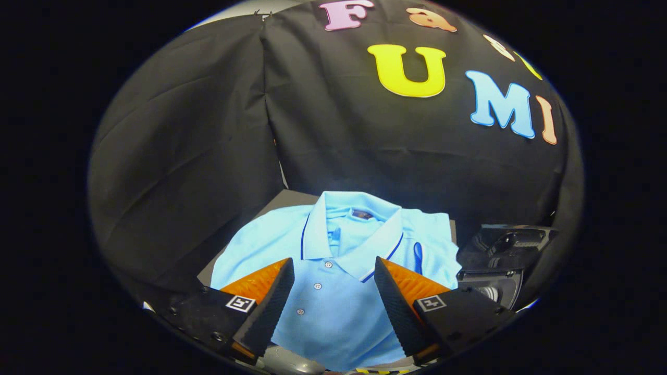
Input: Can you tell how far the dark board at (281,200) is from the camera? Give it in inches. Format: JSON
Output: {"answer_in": 14.5}
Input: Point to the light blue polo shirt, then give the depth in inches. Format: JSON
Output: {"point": [333, 271], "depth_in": 7.3}
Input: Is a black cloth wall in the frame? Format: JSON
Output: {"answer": true}
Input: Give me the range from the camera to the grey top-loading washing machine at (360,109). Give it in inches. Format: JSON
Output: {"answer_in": null}
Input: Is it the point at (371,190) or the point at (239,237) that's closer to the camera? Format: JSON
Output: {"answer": "point at (239,237)"}
